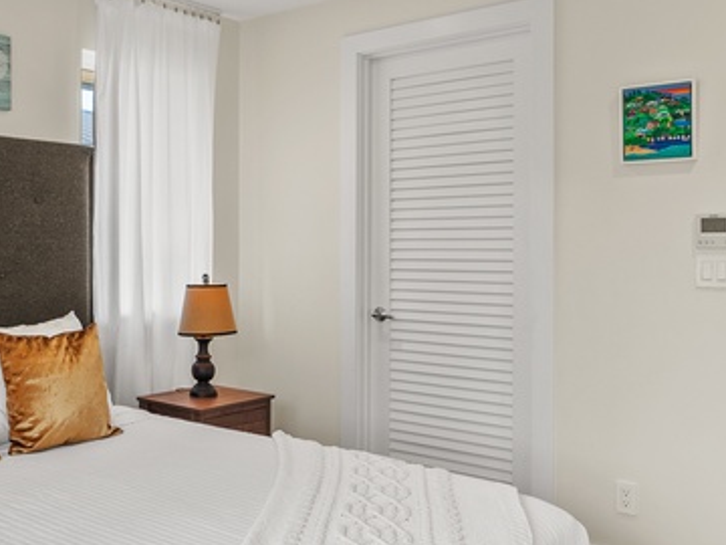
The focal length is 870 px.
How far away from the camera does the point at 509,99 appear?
13.1ft

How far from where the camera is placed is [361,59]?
4.35m

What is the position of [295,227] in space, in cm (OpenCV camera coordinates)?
(-37, -24, 456)

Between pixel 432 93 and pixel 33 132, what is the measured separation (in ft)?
6.08

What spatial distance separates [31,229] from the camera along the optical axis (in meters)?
3.39

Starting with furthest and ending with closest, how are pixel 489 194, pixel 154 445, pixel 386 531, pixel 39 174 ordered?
pixel 489 194 → pixel 39 174 → pixel 154 445 → pixel 386 531

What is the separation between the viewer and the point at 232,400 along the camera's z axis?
153 inches

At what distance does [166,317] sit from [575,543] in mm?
2345

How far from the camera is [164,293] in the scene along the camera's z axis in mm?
4117

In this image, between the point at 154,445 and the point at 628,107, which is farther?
the point at 628,107

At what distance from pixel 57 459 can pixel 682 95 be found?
2.62m

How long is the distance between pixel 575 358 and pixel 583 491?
54 cm

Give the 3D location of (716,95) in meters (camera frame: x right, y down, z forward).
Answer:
(1.24, -0.64, 3.49)

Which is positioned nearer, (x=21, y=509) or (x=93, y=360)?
(x=21, y=509)

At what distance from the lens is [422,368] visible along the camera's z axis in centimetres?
429

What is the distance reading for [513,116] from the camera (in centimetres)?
398

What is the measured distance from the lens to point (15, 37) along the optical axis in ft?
11.4

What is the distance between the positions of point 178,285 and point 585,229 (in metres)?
1.84

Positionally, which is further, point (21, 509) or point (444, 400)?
point (444, 400)

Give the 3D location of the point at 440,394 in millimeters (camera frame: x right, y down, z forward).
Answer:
(331, 571, 4235)

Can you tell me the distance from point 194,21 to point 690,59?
2201 millimetres

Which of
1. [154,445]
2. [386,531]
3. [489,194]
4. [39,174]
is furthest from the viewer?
[489,194]

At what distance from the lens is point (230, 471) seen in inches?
102
